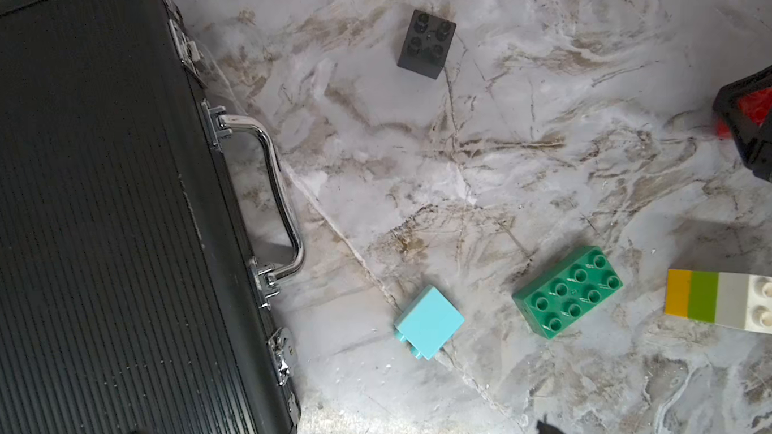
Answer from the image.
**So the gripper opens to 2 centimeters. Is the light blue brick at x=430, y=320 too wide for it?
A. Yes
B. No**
A.

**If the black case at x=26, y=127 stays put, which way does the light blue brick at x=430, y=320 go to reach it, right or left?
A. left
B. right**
A.

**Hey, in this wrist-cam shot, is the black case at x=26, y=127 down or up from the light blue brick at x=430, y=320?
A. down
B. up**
B.

